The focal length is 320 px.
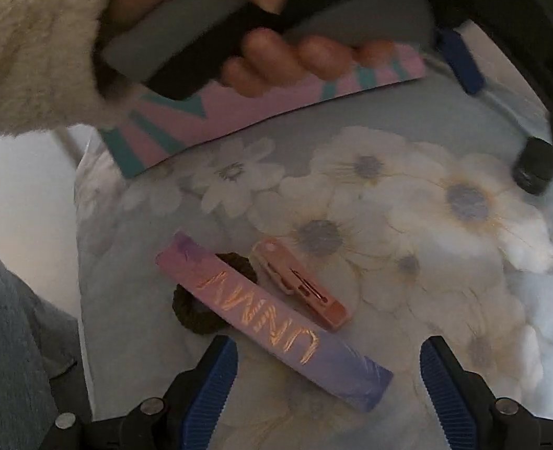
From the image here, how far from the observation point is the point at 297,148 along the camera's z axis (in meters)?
0.230

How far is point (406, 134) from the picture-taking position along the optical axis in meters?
0.227

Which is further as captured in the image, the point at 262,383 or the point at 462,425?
the point at 262,383

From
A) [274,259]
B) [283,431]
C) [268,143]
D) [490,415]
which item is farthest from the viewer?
[268,143]

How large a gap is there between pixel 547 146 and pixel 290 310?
0.699ft

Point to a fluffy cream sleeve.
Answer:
[2, 22]

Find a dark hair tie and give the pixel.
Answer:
(195, 306)

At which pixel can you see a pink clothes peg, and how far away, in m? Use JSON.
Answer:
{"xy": [300, 283], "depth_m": 0.157}

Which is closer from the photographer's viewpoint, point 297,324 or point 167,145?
point 297,324

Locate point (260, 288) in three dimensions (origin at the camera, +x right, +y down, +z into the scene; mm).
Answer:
(-8, 31, 154)

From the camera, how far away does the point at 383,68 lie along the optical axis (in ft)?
0.857

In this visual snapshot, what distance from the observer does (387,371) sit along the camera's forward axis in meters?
0.125

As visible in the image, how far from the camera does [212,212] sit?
0.203m

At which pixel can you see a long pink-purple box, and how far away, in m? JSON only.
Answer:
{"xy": [274, 315], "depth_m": 0.147}

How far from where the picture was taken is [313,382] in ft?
0.429

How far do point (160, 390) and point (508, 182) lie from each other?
0.256m

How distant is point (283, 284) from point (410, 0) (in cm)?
14.0

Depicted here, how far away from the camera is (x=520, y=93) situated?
210 millimetres

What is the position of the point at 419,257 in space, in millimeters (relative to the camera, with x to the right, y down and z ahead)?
(78, 17, 162)

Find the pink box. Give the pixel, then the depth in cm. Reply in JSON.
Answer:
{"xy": [222, 111], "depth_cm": 23.9}

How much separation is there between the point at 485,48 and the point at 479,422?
1.042 feet

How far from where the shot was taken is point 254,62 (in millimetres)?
104
